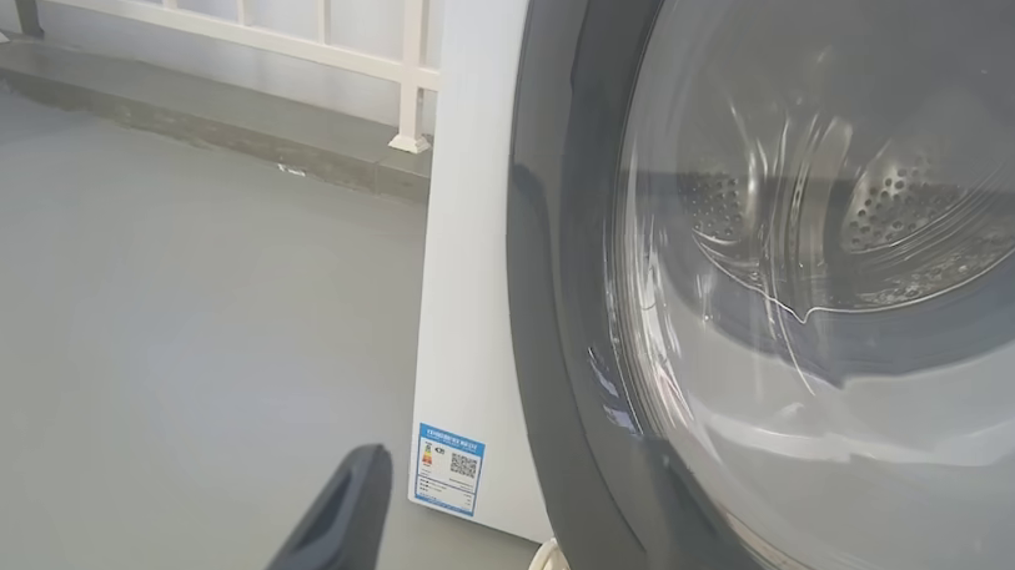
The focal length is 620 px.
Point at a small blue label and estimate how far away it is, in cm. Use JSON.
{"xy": [448, 468], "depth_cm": 61.1}
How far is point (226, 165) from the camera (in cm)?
123.8
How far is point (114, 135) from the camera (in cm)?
125.4
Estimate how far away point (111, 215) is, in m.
1.01
